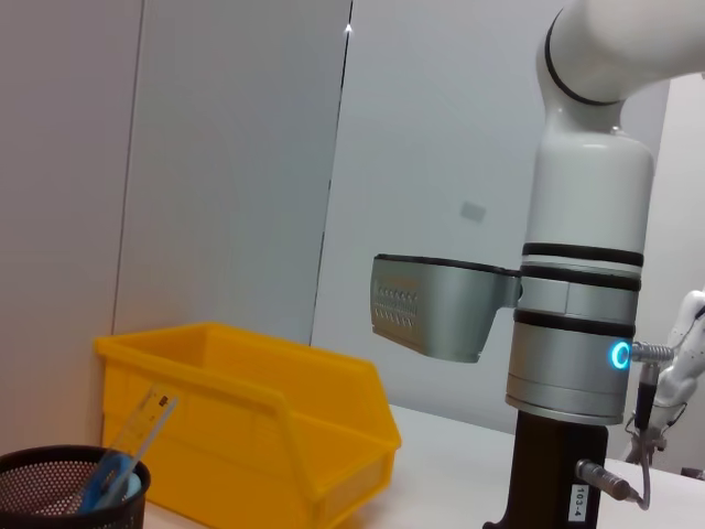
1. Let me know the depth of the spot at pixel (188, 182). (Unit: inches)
approx. 24.0 in
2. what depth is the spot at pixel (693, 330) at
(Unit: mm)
approx. 1858 mm
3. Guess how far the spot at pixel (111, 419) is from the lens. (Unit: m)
approx. 0.535 m
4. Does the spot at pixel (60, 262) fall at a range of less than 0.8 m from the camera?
yes
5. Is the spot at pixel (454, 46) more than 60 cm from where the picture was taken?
yes
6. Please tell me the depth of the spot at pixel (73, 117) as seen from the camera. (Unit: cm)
approx. 47.8 cm
